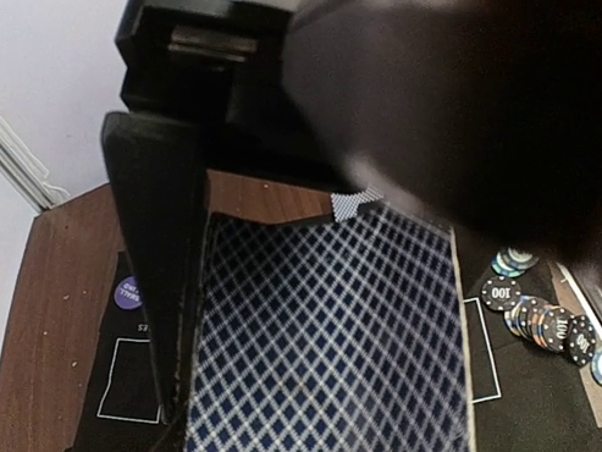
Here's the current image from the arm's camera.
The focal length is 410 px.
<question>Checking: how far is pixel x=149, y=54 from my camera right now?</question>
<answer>8.1 cm</answer>
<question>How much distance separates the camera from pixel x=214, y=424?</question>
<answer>6.6 cm</answer>
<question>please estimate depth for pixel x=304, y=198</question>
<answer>49.0 cm</answer>
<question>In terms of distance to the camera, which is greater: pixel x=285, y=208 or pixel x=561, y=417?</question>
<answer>pixel x=285, y=208</answer>
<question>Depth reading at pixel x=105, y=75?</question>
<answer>56.1 cm</answer>
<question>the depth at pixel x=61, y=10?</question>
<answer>46.8 cm</answer>
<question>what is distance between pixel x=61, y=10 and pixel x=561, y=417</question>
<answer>75.1 cm</answer>
